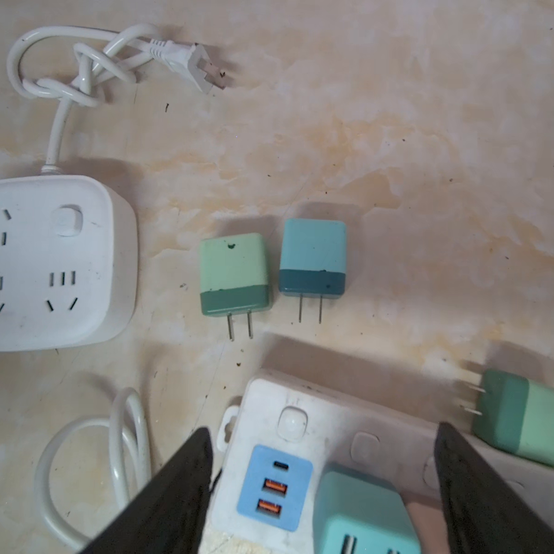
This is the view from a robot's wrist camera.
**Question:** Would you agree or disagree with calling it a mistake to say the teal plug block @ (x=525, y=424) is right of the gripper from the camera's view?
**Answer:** disagree

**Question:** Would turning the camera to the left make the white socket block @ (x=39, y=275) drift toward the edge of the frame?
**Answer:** no

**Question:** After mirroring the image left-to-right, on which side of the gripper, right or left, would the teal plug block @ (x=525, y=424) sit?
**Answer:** left

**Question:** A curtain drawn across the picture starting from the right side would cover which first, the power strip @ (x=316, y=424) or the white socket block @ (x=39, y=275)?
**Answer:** the power strip

